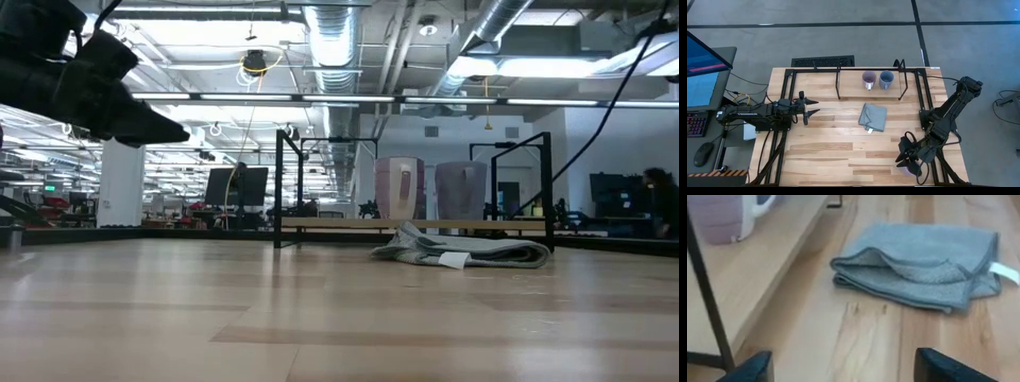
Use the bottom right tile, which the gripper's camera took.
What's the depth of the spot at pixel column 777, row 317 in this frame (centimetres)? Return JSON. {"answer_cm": 36.6}
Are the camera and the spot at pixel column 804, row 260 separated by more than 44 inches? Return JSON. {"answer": false}
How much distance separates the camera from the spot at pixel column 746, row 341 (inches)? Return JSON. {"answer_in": 13.3}
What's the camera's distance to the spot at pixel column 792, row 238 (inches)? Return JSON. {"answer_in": 16.3}
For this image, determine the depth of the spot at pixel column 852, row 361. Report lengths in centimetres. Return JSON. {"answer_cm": 31.6}
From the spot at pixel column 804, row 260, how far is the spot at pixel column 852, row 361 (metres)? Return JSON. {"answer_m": 0.185}
